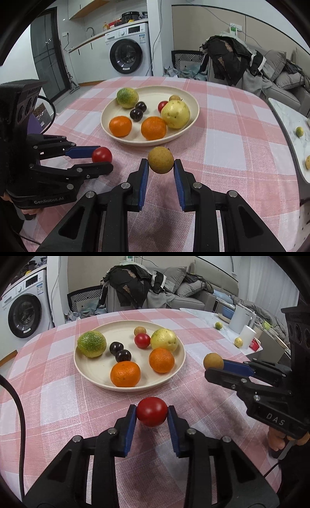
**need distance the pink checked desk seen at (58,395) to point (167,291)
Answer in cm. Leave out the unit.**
130.7

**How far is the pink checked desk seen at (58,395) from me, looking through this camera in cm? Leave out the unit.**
13.9

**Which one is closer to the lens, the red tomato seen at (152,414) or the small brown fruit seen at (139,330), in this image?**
red tomato

